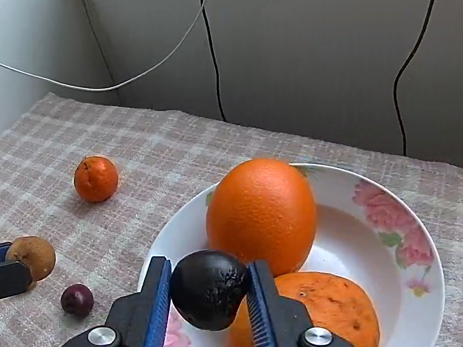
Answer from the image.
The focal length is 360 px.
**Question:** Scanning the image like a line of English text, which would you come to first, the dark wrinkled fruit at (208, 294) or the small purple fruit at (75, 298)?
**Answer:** The small purple fruit

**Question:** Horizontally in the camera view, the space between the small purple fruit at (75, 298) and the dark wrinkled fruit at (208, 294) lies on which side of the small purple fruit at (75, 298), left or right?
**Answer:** Right

